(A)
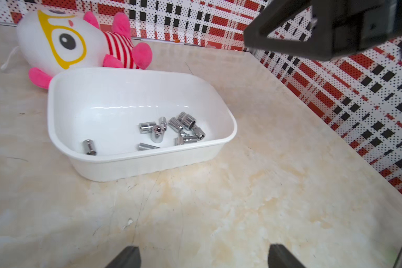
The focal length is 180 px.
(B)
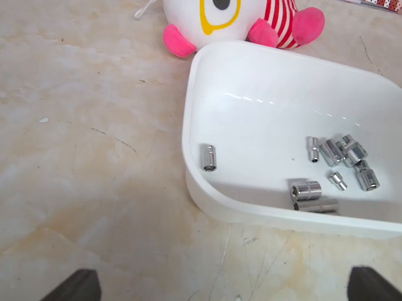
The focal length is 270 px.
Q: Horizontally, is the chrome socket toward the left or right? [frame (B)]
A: Right.
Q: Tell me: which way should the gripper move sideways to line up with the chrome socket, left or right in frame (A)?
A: Left.
